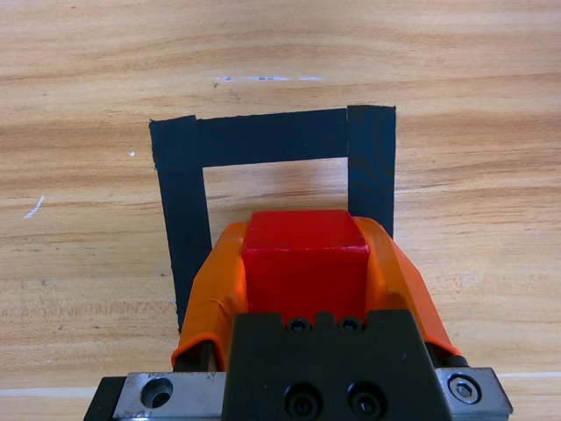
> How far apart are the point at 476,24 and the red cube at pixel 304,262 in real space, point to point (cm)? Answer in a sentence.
The distance separating the point at 476,24 and the red cube at pixel 304,262 is roughly 11.5 cm.
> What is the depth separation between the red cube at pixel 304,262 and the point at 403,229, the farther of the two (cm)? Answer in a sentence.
Along the optical axis, the point at 403,229 is offset behind the red cube at pixel 304,262 by 4.3 cm.
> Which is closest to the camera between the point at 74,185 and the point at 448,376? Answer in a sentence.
Of the point at 74,185 and the point at 448,376, the shallower in depth is the point at 448,376.
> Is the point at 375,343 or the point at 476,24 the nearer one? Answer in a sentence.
Of the point at 375,343 and the point at 476,24, the lower depth value goes to the point at 375,343.
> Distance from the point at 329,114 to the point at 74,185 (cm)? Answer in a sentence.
The straight-line distance between the point at 74,185 and the point at 329,114 is 11.5 cm.
